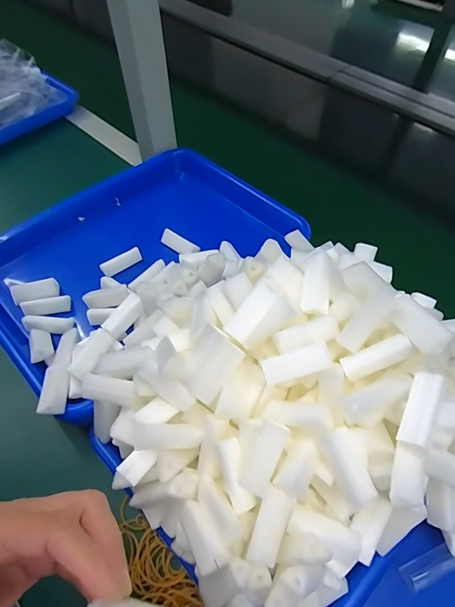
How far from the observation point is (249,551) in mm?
225

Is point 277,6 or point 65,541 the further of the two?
point 277,6

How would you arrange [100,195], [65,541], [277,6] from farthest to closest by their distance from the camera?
[277,6]
[100,195]
[65,541]

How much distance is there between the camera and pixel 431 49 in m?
1.080

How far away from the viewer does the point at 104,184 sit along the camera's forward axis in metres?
0.494

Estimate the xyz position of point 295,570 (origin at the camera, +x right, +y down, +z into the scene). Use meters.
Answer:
(0.041, 0.163, 0.216)

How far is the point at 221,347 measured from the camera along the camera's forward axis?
10.10 inches

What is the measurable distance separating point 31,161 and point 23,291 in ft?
1.048

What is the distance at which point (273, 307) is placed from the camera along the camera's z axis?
10.45 inches

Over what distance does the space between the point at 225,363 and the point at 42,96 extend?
659 mm

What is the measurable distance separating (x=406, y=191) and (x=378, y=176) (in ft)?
0.385

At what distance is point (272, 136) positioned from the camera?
47.59 inches

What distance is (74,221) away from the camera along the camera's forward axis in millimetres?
480

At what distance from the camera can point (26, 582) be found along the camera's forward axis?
0.207 metres

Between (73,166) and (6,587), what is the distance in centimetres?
60.0

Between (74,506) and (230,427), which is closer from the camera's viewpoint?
(74,506)

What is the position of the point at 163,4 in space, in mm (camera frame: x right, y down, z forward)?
(-149, -698, 930)

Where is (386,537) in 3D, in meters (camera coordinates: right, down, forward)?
(0.113, 0.167, 0.253)

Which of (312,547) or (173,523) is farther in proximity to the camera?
(173,523)

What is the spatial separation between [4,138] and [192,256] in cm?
44.8

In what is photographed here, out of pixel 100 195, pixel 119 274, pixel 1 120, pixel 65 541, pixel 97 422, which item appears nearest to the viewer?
pixel 65 541

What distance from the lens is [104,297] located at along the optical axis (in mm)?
387

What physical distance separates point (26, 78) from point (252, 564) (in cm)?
78.1
